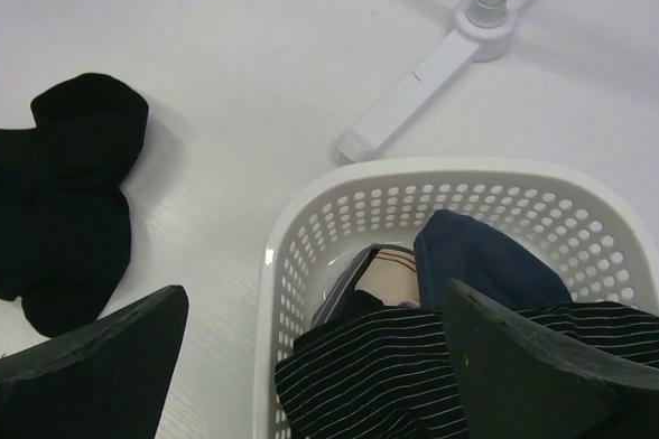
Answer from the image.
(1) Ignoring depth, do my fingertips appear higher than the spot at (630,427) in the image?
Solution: yes
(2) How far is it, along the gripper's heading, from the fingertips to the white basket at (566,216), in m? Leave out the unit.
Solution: 0.121
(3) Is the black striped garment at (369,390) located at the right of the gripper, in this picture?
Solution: yes
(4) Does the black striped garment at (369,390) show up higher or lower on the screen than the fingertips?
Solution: lower
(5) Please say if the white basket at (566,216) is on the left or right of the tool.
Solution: right
